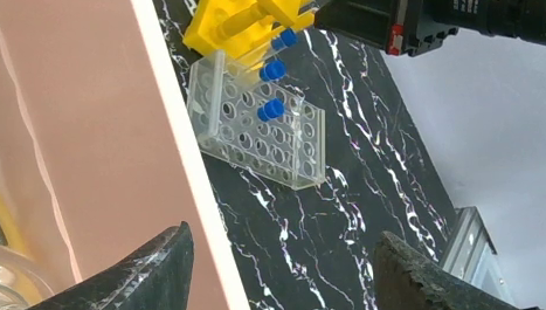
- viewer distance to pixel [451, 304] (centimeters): 9
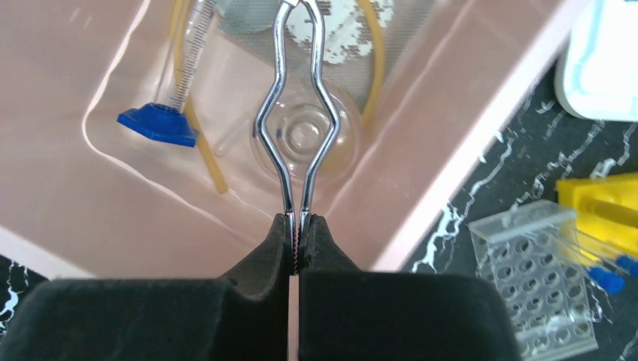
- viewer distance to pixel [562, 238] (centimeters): 26
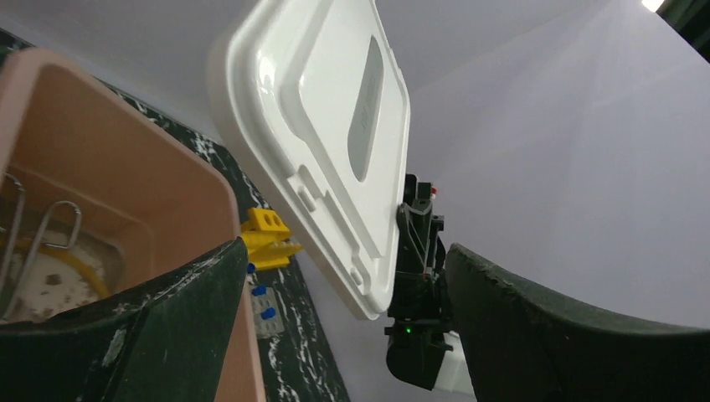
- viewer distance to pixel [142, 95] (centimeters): 58
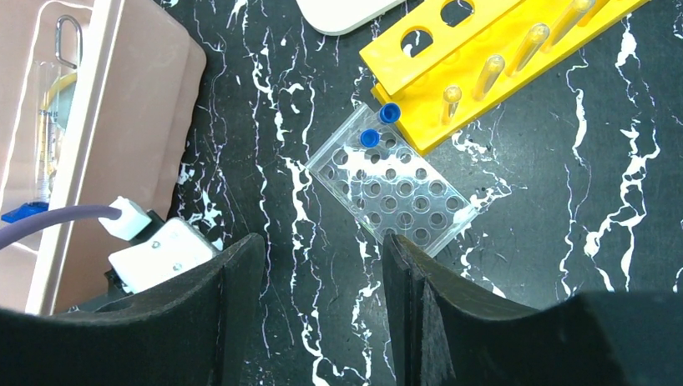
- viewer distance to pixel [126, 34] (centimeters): 25
